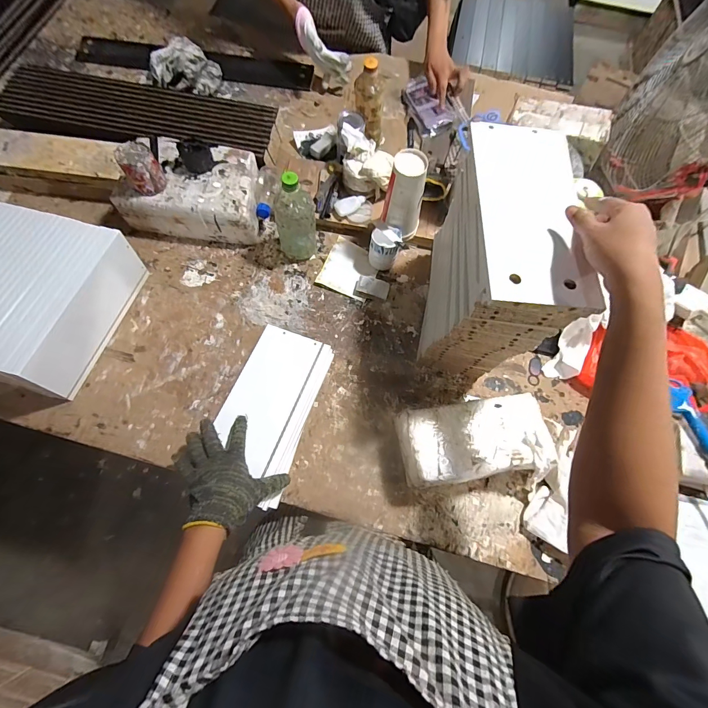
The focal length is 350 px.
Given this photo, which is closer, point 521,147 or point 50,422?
point 521,147

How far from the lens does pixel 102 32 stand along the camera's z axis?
894 millimetres

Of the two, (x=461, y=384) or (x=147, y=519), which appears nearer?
(x=461, y=384)

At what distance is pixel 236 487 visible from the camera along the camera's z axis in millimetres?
487

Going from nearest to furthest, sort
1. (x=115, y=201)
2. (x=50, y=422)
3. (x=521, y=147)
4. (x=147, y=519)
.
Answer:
(x=521, y=147), (x=50, y=422), (x=115, y=201), (x=147, y=519)

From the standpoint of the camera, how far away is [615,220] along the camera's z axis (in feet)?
1.149

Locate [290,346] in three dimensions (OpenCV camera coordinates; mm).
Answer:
(-116, -14, 648)

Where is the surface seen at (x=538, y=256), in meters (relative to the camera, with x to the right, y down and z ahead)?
(0.216, -0.114, 0.412)

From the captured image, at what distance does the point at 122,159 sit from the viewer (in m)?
0.611

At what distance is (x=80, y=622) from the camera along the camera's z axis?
103.9 cm

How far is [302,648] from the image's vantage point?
215 mm

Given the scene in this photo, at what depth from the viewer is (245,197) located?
27.80 inches

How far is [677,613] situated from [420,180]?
2.058ft

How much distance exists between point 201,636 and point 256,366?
0.424 meters

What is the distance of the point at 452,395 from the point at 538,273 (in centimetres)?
32.5

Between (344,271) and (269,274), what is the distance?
16.3cm

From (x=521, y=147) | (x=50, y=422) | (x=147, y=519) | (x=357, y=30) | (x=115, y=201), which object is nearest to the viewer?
(x=521, y=147)

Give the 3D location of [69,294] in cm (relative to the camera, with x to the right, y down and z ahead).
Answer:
(-43.8, -9.2, 54.2)

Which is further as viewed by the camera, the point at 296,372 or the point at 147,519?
the point at 147,519

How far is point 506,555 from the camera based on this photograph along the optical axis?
564mm

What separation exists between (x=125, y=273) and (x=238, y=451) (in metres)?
0.398

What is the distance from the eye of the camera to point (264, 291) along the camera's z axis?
74.0 cm

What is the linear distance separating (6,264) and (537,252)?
75.8cm
